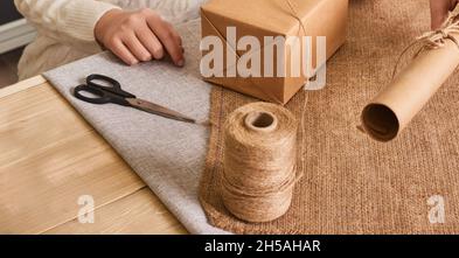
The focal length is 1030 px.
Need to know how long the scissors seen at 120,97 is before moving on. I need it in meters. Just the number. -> 0.174
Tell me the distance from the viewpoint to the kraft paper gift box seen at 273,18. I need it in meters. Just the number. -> 1.402
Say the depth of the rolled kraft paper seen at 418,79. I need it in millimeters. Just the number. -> 1322
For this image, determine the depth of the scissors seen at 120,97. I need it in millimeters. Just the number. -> 1433
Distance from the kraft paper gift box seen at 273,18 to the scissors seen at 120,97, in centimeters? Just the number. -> 24.0
